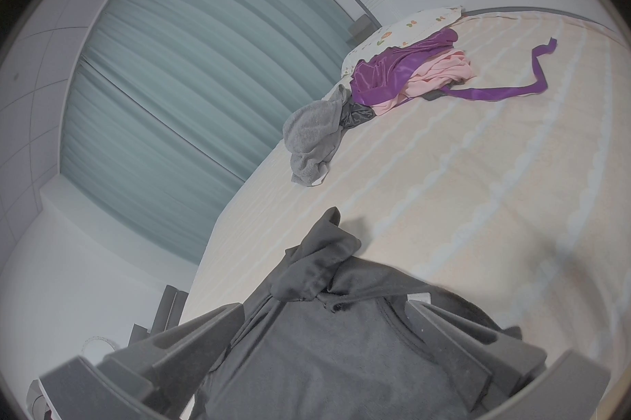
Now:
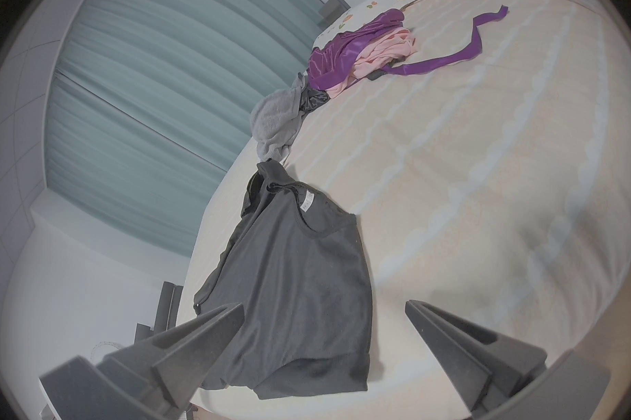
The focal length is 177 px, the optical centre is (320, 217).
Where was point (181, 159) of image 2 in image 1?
[198, 164]
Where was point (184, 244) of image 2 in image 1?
[192, 250]
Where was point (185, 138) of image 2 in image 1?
[205, 144]
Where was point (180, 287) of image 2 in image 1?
[184, 294]
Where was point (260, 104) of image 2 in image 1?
[297, 114]
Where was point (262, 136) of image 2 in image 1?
[299, 149]
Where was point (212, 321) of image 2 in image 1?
on the gripper
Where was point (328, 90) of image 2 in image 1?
[374, 106]
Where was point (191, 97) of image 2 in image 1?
[214, 103]
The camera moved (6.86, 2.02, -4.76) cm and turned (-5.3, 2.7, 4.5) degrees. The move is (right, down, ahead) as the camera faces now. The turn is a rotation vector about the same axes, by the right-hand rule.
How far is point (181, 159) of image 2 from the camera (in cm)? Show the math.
Same point in image 1: (198, 164)
Lens distortion: too large to triangulate
Estimated depth ~ 138.7 cm
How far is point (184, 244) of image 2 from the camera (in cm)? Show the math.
Same point in image 1: (192, 250)
Lens distortion: too large to triangulate
Estimated depth ~ 208.4 cm
